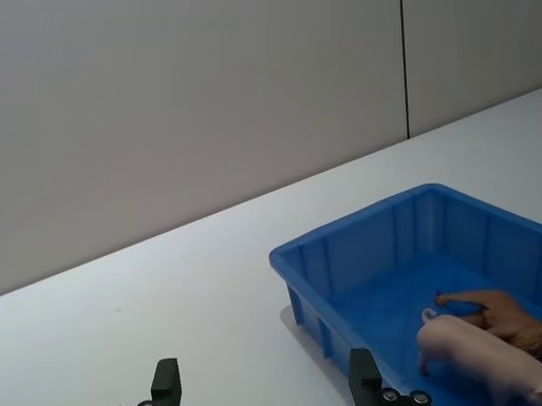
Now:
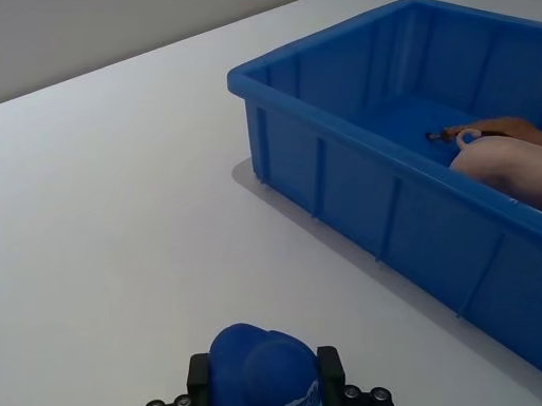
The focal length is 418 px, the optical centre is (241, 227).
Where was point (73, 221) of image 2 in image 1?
[169, 341]
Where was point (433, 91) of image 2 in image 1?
[454, 254]
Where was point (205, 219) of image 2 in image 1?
[253, 350]
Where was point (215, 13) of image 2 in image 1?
[304, 169]
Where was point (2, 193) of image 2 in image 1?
[132, 315]
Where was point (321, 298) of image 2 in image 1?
out of view
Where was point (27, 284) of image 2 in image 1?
[134, 382]
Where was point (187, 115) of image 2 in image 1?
[262, 261]
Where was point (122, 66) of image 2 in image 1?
[228, 215]
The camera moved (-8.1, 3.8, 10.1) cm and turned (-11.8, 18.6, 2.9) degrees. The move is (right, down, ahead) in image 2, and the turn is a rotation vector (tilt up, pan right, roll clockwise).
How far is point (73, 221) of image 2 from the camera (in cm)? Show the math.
Same point in image 1: (169, 341)
Lens distortion: small
Corrected for the turn = (169, 341) rotated by (11.8, -18.6, -2.9) degrees = (25, 267)
Disparity in x = 25 - 73 = -48 px
Pixels from centre = 25 - 241 = -216 px
Depth = (focal length × move right - pixels from centre × move ahead) / disparity = (418 × (-8.1) - (-216) × 10.1) / (-48) = (-3385.8 - (-2181.6)) / (-48) = -1204.2 / (-48) = 25.1 cm
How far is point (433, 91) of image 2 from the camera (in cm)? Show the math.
Same point in image 1: (454, 254)
Lens distortion: small
Corrected for the turn = (454, 254) rotated by (11.8, -18.6, -2.9) degrees = (303, 162)
Disparity in x = 303 - 433 = -130 px
Pixels from centre = 303 - 241 = 62 px
Depth = (focal length × move right - pixels from centre × move ahead) / disparity = (418 × (-8.1) - 62 × 10.1) / (-130) = (-3385.8 - 626.2) / (-130) = -4012 / (-130) = 30.9 cm
